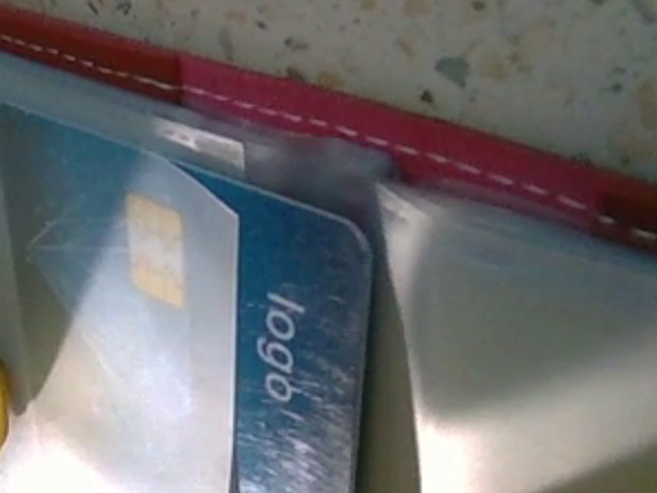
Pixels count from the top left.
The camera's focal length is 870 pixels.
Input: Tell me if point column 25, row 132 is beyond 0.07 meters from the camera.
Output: Yes
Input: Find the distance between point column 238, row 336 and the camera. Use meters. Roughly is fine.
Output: Looks like 0.09 meters.
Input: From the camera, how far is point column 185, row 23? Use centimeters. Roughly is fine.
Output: It's about 9 centimeters away.
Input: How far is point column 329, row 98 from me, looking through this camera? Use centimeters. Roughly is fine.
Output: Depth: 8 centimeters.
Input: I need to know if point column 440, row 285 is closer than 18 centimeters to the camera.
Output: Yes
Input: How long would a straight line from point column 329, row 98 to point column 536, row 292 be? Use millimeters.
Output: Approximately 25 millimeters.
